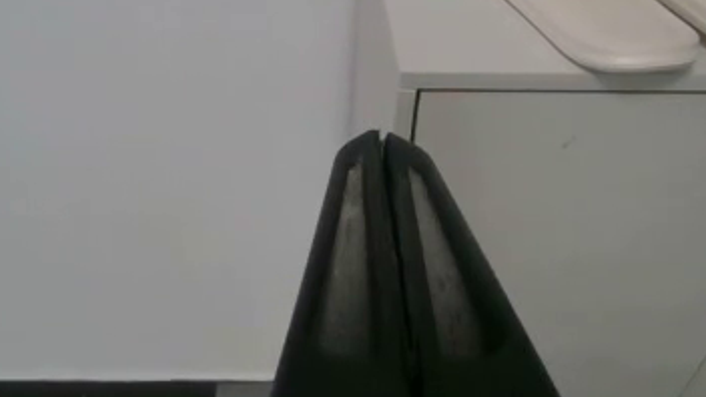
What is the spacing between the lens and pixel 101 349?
3.040ft

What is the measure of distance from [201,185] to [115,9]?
8.79 inches

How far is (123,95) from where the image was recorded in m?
0.670

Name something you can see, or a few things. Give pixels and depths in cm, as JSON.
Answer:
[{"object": "cabinet", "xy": [594, 265], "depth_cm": 44.8}]

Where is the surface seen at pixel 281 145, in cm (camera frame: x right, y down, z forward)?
(-8.2, -5.9, 72.3)

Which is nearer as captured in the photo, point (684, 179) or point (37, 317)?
point (684, 179)

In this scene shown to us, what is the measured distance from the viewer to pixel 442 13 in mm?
392

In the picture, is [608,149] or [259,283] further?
[259,283]

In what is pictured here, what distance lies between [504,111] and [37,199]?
23.60 inches

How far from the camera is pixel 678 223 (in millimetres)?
429

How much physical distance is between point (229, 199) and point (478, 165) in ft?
1.461

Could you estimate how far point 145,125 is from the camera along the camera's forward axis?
0.694m

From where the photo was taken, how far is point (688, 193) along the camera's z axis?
16.26 inches

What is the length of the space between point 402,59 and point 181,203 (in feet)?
1.591

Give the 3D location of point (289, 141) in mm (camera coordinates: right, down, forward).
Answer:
(-72, -63, 719)

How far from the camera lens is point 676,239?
0.439m

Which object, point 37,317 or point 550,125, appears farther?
point 37,317

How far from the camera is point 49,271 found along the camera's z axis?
0.821m
